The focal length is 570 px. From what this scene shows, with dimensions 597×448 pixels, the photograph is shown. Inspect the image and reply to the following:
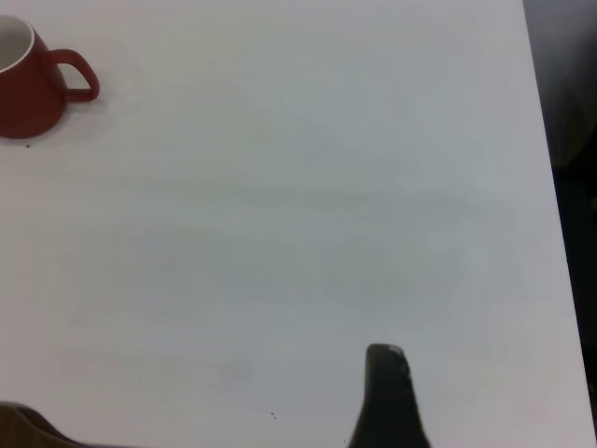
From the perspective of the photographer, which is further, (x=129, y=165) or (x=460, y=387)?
(x=129, y=165)

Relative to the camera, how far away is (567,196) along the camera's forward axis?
28.80 inches

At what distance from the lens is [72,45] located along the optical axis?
0.627 metres

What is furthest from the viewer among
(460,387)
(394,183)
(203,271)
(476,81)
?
(476,81)

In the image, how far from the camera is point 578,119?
0.929 m

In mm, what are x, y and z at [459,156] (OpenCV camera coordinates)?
(165, -72, 568)

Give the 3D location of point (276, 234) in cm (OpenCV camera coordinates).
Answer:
(-1.6, 0.5, 52.4)

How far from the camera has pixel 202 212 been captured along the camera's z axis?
53.3cm

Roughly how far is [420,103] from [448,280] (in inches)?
7.90

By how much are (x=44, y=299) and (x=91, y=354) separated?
0.068 metres

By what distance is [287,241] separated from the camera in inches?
20.51

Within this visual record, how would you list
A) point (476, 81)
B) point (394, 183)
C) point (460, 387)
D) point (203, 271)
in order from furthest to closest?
1. point (476, 81)
2. point (394, 183)
3. point (203, 271)
4. point (460, 387)

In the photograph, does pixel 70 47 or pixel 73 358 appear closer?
pixel 73 358

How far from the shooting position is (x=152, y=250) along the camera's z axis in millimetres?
514

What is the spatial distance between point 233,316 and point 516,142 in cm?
33.3

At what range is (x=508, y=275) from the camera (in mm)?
509

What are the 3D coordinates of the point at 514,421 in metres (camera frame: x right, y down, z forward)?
(0.174, 0.152, 0.451)

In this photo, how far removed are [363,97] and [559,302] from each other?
10.89 inches

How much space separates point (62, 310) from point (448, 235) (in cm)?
34.8

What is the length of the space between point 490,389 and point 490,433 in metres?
0.034

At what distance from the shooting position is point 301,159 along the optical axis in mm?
563

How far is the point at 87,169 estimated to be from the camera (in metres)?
0.553

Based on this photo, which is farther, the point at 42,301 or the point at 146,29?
the point at 146,29
